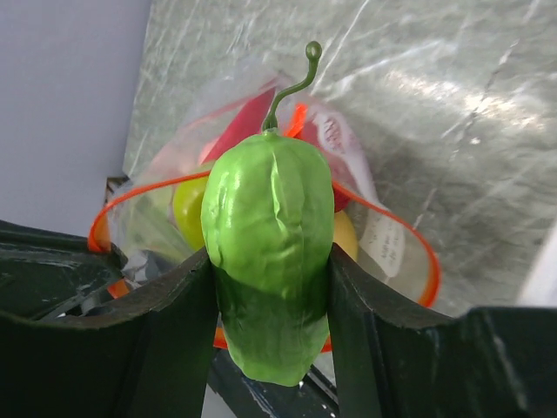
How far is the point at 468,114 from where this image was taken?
0.793ft

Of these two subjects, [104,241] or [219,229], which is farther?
[104,241]

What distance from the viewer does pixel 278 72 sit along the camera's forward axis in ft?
1.148

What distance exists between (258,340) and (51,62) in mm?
564

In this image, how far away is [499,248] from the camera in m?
0.234

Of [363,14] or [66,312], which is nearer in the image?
[66,312]

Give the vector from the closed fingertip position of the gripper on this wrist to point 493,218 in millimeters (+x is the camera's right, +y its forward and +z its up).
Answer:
(150, 86, 11)

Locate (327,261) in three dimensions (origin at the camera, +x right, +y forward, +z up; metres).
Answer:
(0.016, 0.125, -0.020)

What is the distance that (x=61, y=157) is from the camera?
22.15 inches

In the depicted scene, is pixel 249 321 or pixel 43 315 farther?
pixel 43 315

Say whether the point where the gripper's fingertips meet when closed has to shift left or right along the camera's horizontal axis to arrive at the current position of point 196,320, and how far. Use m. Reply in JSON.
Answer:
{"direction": "left", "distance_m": 0.021}

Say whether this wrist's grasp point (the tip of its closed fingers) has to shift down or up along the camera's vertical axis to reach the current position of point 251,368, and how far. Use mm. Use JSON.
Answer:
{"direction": "down", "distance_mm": 44}

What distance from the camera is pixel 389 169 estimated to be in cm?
28.3

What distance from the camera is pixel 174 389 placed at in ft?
0.271

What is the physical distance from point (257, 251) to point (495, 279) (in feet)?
0.680

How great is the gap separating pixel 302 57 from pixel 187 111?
0.202m

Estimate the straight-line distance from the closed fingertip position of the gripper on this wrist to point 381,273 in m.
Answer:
0.144

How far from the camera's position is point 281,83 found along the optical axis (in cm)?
34.1

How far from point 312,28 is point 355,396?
327 millimetres

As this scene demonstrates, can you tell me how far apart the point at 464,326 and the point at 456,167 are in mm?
241

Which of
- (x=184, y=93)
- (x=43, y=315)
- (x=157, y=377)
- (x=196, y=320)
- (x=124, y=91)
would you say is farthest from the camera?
(x=124, y=91)

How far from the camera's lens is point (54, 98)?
1.700 ft

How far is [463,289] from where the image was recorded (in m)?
0.250

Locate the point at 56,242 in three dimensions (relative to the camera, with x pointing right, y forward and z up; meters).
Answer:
(-0.094, 0.139, -0.014)

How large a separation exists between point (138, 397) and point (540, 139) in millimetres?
255

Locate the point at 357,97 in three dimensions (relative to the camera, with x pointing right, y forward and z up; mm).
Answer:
(63, 299, 96)

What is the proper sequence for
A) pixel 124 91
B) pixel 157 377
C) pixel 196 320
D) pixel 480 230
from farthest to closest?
pixel 124 91 → pixel 480 230 → pixel 196 320 → pixel 157 377
